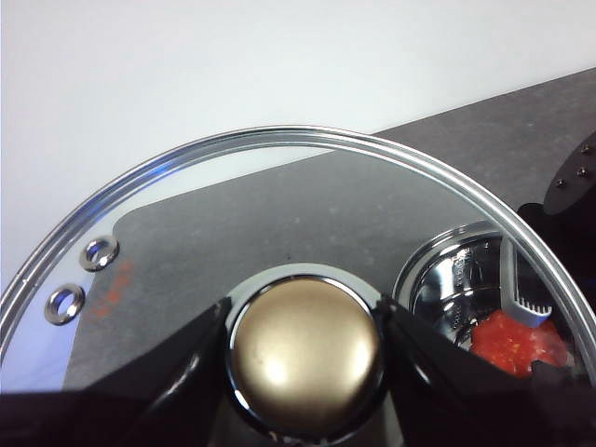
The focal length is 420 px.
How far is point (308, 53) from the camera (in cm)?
72.4
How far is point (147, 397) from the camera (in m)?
0.075
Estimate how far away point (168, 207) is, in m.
0.848
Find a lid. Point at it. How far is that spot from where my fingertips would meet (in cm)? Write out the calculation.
Where the fingertips would meet: pixel (304, 309), depth ≈ 13.3 cm
Lid: pixel (230, 207), depth ≈ 79.7 cm
Forward = object depth - fingertip depth = 79.7 - 13.3 = 66.4 cm
Right of the fingertips ≈ -14.1 cm
Down from the fingertips ≈ -5.9 cm
Distance = √(forward² + right² + down²) = √(66.4² + (-14.1)² + (-5.9)²) = 68.1 cm
